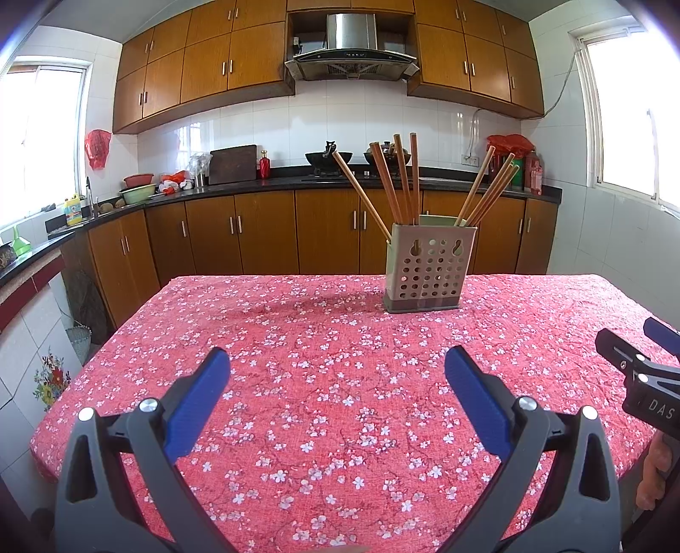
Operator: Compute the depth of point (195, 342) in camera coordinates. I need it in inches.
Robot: Approx. 12.8 inches.
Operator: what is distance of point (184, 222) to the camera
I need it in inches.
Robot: Approx. 59.7 inches.
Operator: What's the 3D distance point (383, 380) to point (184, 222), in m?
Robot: Approx. 1.721 meters.
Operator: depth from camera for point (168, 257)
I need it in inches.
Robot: Approx. 63.9 inches.
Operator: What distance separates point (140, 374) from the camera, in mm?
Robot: Approx. 250 millimeters.
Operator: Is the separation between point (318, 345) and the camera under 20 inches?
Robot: Yes.
